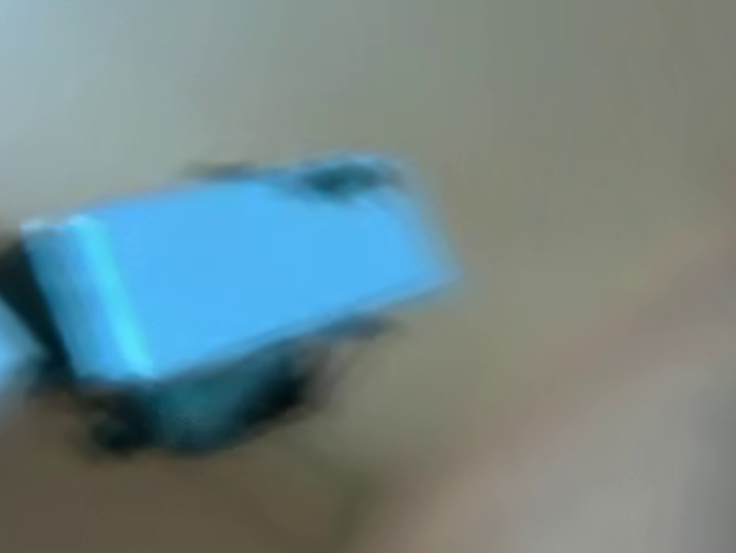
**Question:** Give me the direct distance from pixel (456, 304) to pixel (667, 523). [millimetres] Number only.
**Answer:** 416

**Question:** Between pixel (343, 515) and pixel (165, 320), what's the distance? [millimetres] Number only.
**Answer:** 809

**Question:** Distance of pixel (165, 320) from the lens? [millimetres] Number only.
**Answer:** 318

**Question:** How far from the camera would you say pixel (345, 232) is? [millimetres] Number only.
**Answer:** 362

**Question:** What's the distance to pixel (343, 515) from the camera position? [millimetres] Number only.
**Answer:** 1082

